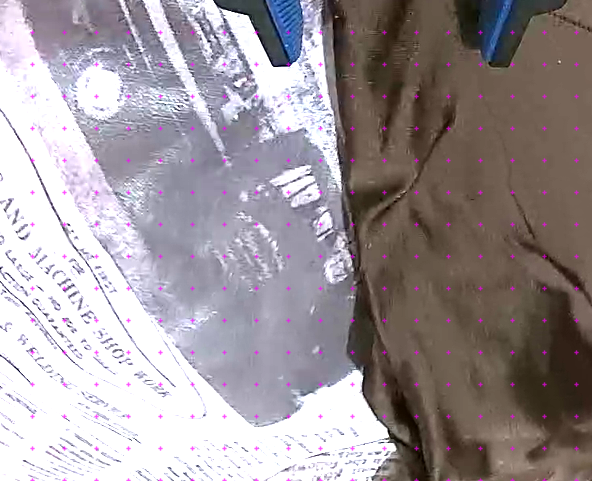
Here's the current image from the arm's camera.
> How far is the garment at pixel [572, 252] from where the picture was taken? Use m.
In this image, the depth of the garment at pixel [572, 252] is roughly 0.141 meters.
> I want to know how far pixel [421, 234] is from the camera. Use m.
Relative to the camera, pixel [421, 234] sits at a depth of 0.140 meters.
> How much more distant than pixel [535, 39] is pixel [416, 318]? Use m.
Relative to the camera, pixel [416, 318] is deeper than pixel [535, 39] by 0.042 meters.
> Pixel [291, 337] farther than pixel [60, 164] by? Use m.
Along the optical axis, pixel [291, 337] is offset behind pixel [60, 164] by 0.038 meters.
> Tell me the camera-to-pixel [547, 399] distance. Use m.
From the viewpoint of this photo, pixel [547, 399] is 0.159 meters away.
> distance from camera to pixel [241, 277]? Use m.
From where the picture was taken, pixel [241, 277] is about 0.144 meters away.
